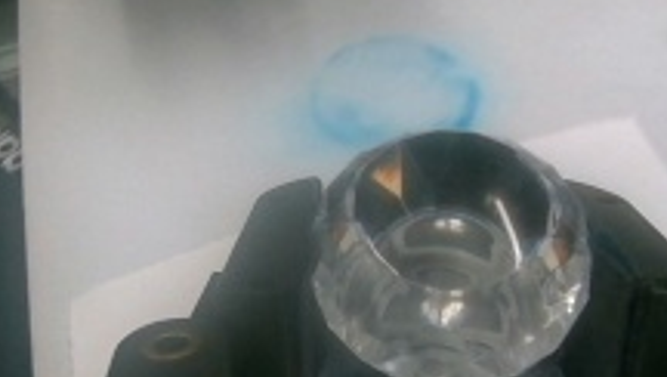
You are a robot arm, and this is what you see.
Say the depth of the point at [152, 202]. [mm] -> 182 mm
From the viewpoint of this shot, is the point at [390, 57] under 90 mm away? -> No
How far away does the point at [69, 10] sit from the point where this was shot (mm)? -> 234 mm
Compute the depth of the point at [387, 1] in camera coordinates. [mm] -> 221 mm
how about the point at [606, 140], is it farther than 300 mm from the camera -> No
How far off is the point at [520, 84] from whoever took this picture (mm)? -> 193 mm
